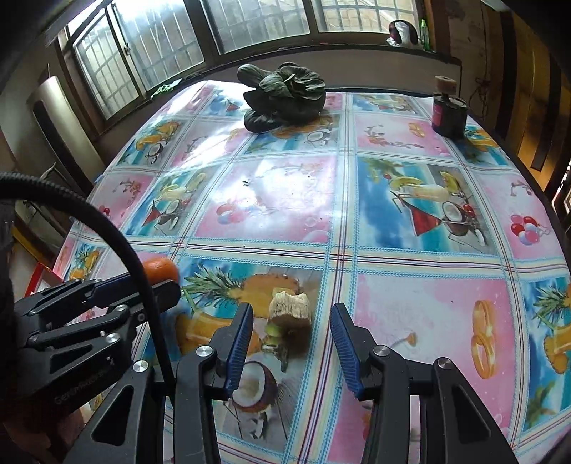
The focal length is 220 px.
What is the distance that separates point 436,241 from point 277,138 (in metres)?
0.249

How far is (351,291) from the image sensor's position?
0.138m

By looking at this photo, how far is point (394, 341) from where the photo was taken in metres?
0.113

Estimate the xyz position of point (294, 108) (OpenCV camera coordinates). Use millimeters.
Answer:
(11, -228, 290)

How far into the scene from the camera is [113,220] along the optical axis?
0.280 m

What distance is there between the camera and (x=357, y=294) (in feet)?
0.447

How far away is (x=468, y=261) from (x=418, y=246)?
0.147ft

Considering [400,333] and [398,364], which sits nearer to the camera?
[398,364]

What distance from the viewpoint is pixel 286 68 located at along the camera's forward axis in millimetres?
297

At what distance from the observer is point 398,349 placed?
110 mm

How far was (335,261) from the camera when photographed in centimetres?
15.3

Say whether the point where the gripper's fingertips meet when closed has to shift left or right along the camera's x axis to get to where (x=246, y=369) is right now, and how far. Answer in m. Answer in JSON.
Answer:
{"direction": "left", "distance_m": 0.027}

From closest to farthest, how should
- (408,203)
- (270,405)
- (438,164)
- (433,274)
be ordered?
(270,405) < (433,274) < (408,203) < (438,164)

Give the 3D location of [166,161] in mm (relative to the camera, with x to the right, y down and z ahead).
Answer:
(-214, -164, 321)

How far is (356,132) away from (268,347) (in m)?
0.279

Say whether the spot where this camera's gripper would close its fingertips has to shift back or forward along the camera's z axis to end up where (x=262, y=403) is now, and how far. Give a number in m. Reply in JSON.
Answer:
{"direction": "back", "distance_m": 0.021}

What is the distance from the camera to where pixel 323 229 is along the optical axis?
0.562 ft

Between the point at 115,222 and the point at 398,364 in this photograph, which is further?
the point at 115,222

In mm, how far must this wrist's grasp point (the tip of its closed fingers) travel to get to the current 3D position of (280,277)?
33

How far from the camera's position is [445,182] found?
17.5 cm

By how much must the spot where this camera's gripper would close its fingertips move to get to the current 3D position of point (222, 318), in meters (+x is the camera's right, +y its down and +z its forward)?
(-0.046, 0.009, 0.017)

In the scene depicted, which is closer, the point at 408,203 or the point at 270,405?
the point at 270,405

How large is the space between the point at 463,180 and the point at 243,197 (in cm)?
23.9

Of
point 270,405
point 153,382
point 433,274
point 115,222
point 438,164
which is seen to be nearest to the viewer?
point 153,382

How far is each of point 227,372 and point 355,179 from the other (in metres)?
0.194

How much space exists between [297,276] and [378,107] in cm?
35.4

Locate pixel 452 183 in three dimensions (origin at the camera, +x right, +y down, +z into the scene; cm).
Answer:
(17.1, -7.3, 17.3)
